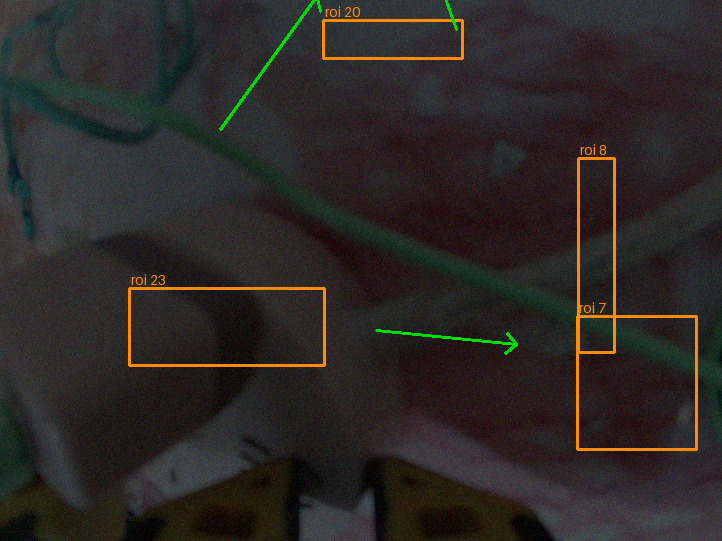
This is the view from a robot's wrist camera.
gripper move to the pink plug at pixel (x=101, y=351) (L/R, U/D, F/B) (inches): 1.4 to the left, 1.9 up, 0.6 back
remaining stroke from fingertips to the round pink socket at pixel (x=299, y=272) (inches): 0.9
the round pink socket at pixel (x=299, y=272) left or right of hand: left
